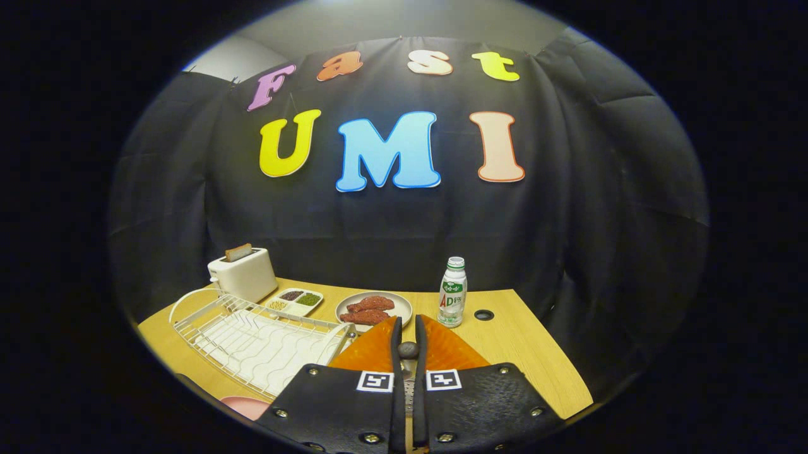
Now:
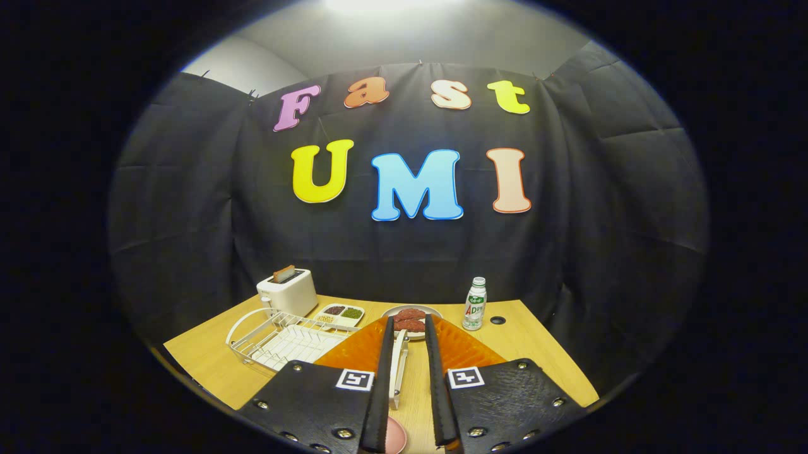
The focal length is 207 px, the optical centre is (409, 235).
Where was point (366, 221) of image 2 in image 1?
[331, 193]
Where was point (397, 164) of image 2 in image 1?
[365, 129]
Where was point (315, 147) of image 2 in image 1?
[283, 121]
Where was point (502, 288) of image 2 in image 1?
[491, 274]
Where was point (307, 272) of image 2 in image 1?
[262, 251]
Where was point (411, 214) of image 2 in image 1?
[380, 183]
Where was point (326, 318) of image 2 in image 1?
[279, 304]
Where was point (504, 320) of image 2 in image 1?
[491, 315]
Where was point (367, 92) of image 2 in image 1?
[341, 65]
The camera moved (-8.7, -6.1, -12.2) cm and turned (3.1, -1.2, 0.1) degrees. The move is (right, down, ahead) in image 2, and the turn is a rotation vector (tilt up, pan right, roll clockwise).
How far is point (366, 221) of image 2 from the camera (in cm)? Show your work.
Same point in image 1: (331, 193)
Lens distortion: too large to triangulate
Depth by eye ~ 76.8 cm
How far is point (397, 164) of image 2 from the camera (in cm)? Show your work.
Same point in image 1: (365, 129)
Lens distortion: too large to triangulate
Depth by eye ~ 73.4 cm
